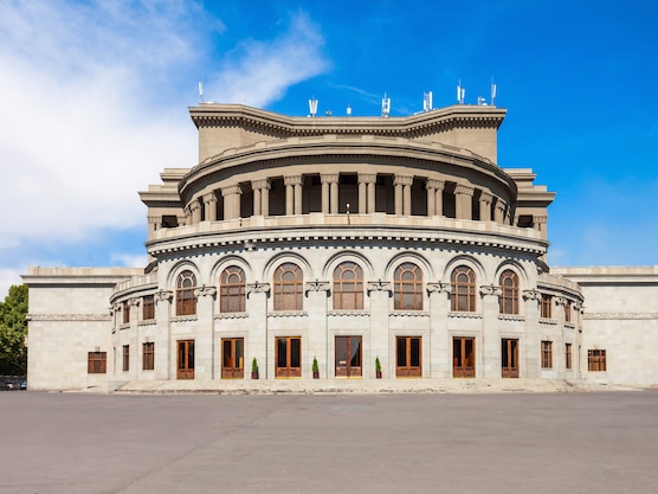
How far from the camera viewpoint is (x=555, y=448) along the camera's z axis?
52.0 ft

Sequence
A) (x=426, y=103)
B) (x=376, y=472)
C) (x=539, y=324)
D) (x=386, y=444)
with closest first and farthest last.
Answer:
1. (x=376, y=472)
2. (x=386, y=444)
3. (x=539, y=324)
4. (x=426, y=103)

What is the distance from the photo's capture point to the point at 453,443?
16.6 meters

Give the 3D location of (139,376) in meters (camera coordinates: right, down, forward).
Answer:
(-13.34, 9.06, 55.54)

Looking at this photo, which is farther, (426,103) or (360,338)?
(426,103)

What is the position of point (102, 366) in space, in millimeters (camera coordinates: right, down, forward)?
(-20299, 10707, 70909)

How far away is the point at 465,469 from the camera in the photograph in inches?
512

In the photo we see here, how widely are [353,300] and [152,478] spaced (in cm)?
3672

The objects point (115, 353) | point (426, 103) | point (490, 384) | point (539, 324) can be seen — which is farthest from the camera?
point (426, 103)

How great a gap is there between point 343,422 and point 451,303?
28.4m

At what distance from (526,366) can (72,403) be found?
1163 inches

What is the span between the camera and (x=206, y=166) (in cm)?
6185

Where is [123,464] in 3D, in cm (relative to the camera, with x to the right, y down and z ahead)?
(-358, 380, 1380)

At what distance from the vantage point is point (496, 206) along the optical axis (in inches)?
2531

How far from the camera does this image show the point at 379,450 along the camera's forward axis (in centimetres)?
1546

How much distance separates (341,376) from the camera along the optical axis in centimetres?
4803

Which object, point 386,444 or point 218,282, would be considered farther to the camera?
point 218,282

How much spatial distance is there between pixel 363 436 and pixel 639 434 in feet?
21.8

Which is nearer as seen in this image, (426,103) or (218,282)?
(218,282)

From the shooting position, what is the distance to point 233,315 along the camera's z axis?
4986 centimetres

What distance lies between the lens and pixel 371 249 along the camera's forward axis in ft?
160

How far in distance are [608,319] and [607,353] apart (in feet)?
10.2

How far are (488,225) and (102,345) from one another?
38161 mm
